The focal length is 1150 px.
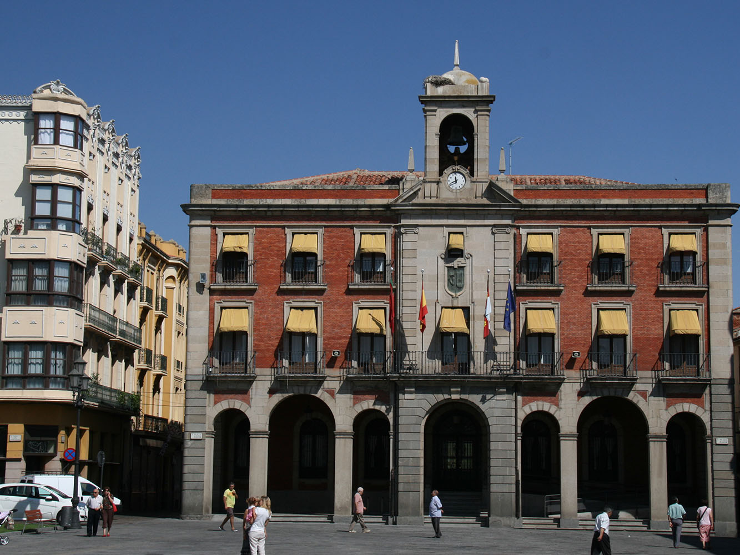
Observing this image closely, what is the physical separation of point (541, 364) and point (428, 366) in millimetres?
4896

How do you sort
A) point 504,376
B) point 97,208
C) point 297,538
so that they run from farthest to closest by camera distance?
point 97,208 → point 504,376 → point 297,538

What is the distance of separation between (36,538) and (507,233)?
2335 cm

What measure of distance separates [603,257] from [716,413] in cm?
814

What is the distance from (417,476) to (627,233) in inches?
549

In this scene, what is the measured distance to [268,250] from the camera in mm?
50456

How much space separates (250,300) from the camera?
1969 inches

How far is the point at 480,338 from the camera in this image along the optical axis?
48856 mm

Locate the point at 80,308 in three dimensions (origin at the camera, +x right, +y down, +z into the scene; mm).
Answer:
(-13497, 1461, 53400)

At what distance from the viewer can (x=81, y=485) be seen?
1847 inches

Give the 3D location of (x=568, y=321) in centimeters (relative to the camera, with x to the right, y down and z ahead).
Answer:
(859, 191, 4946)

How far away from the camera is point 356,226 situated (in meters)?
50.3

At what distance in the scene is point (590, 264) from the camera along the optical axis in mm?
49836

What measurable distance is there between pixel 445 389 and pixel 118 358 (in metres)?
20.9

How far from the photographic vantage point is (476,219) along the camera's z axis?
49794mm

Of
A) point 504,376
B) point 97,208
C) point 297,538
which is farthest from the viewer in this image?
point 97,208

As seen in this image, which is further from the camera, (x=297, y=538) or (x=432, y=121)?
(x=432, y=121)

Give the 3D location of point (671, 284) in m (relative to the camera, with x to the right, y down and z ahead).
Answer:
(13.01, 0.32, 49.38)

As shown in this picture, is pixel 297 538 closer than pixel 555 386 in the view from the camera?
Yes

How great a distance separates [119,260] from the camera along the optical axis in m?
59.8

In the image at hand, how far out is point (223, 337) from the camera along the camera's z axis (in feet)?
164

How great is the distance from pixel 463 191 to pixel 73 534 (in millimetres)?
21996

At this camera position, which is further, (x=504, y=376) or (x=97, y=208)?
(x=97, y=208)
